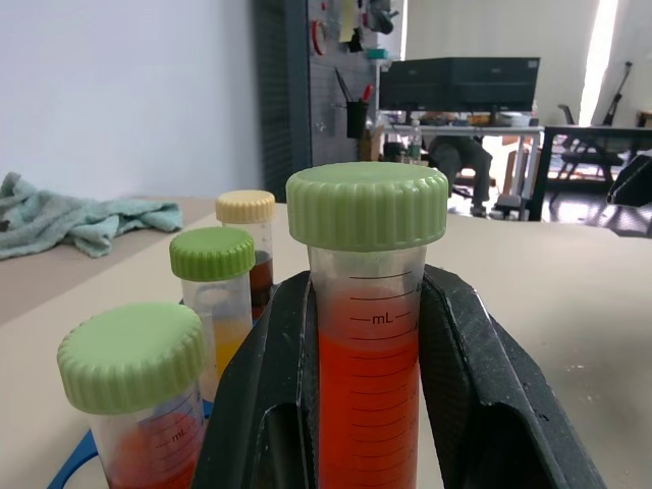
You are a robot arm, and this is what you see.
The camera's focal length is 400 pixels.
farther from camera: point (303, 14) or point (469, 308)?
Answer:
point (303, 14)
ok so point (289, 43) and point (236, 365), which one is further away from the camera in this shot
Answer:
point (289, 43)
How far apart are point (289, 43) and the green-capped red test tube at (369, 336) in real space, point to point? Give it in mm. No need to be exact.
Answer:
1083 millimeters
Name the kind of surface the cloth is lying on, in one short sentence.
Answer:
It is lying on a light beige tabletop.
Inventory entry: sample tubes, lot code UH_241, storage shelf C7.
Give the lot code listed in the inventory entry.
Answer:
UH_241
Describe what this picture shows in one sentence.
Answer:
A black gripper holds a green-capped plastic tube of red-orange liquid, with other capped tubes standing to its left and a desk with monitors in the background.
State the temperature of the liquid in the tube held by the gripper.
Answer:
Can't tell from the photo.
